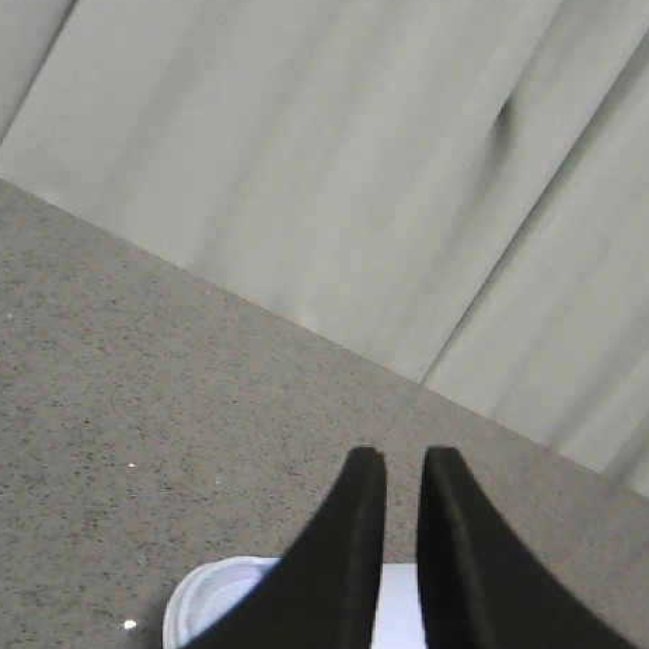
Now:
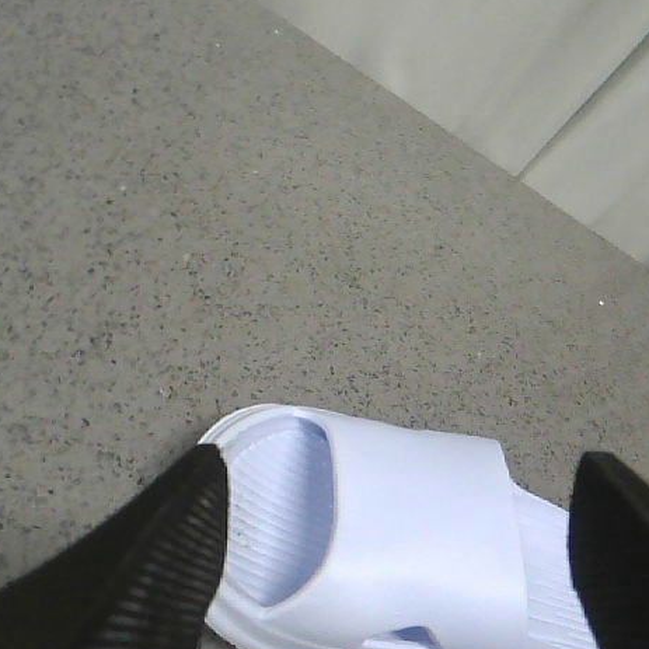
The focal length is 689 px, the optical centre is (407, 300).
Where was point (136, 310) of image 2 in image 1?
[115, 501]
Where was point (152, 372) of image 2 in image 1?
[131, 547]
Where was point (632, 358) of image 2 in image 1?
[546, 520]
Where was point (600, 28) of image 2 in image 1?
[460, 260]
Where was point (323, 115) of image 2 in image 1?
[251, 348]
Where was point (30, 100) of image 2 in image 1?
[21, 355]
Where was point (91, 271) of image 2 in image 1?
[77, 474]
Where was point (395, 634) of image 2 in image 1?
out of view
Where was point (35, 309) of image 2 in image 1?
[37, 503]
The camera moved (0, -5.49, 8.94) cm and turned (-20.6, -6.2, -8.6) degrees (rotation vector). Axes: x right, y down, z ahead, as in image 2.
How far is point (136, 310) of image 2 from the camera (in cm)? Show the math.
In image 1: (115, 501)
Lens distortion: small
Corrected for the turn = (115, 501) rotated by (20.6, 6.2, 8.6) degrees = (199, 208)
Parallax in y = 208 - 310 = -102 px
Pixels from centre = 208 - 300 = -92 px
Depth = (focal length · move down - pixels from centre · move ahead) / parallax = (689 · (-5.49) - (-92) · 8.94) / (-102) = (-3782.61 - (-822.48)) / (-102) = -2960.13 / (-102) = 29.0 cm
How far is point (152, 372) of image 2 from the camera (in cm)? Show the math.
In image 1: (131, 547)
Lens distortion: small
Corrected for the turn = (131, 547) rotated by (20.6, 6.2, 8.6) degrees = (213, 252)
Parallax in y = 252 - 372 = -120 px
Pixels from centre = 252 - 300 = -48 px
Depth = (focal length · move down - pixels from centre · move ahead) / parallax = (689 · (-5.49) - (-48) · 8.94) / (-120) = (-3782.61 - (-429.12)) / (-120) = -3353.49 / (-120) = 27.9 cm
